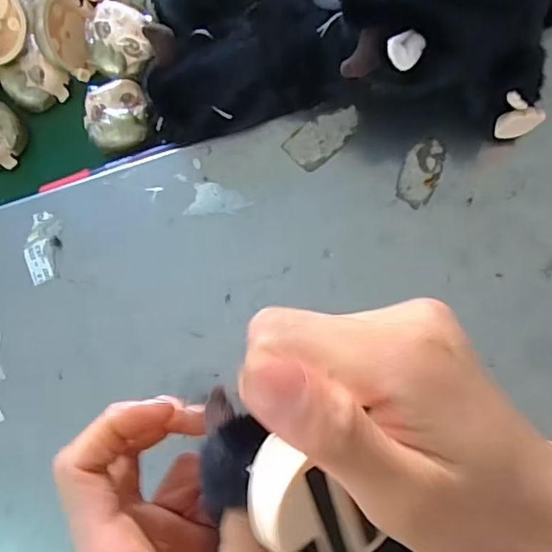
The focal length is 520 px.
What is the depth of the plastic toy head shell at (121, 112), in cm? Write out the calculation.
Edge pixels: (117, 79), (117, 154)
True size ~ 5.1 cm
Size in pixels = 154 - 79 = 75 px
Distance = focal length * true size / size in pixels = 520 * 5.1 / 75 = 35.4 cm
